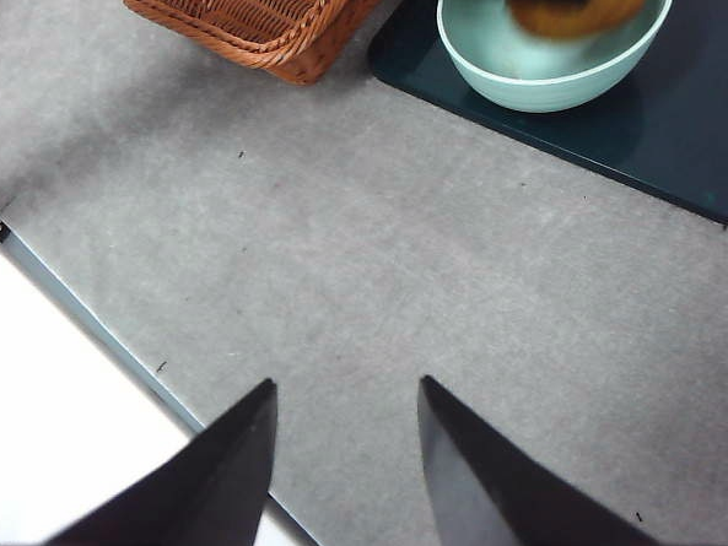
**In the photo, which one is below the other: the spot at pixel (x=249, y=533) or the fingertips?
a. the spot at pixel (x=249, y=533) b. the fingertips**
a

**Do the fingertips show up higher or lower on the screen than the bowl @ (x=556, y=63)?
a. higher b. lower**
b

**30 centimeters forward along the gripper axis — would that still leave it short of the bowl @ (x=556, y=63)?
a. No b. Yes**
a

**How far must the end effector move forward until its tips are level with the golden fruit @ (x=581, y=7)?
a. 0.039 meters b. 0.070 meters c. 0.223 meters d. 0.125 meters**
c

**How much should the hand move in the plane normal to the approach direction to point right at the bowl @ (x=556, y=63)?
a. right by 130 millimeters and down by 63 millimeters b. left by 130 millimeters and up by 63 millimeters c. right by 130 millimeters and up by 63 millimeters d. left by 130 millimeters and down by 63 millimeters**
c

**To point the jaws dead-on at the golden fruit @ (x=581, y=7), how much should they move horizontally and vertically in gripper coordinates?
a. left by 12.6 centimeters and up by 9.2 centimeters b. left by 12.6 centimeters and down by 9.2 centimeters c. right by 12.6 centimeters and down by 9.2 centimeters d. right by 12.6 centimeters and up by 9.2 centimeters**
d

